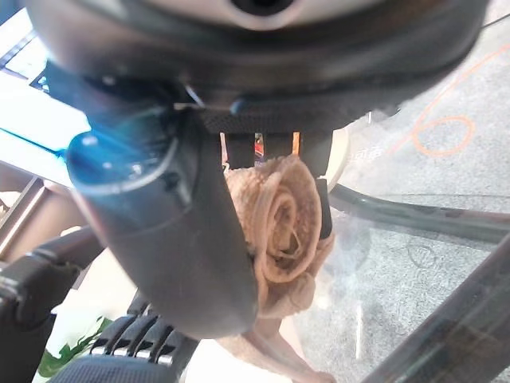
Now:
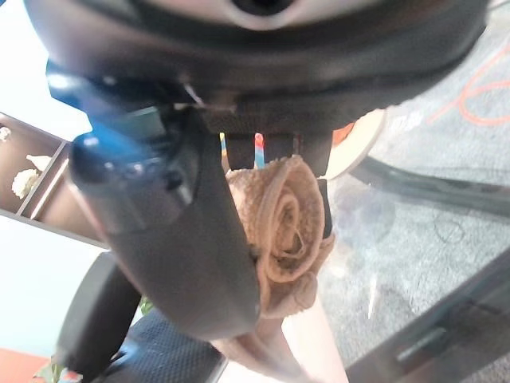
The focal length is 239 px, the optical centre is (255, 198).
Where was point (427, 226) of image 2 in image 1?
[401, 251]
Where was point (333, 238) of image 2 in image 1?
on the gripper
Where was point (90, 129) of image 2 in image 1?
on the gripper
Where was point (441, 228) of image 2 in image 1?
[414, 253]
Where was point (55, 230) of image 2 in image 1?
hidden
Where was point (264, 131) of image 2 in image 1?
on the gripper
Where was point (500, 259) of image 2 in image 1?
[467, 289]
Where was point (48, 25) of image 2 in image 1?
on the gripper
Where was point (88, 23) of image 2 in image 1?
on the gripper
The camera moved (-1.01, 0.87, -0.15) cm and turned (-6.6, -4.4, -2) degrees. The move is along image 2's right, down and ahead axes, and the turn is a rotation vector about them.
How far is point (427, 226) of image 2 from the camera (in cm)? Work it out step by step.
Same point in image 1: (401, 251)
Lens distortion: small
Corrected for the turn = (401, 251) rotated by (6.6, 4.4, 2) degrees = (423, 230)
Disparity in x = 423 - 427 = -4 px, too small to triangulate
Estimated depth ≈ 53.9 cm
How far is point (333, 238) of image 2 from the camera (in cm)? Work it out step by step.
Same point in image 1: it moves with the camera, so can't triangulate
Estimated depth ≈ 11.1 cm
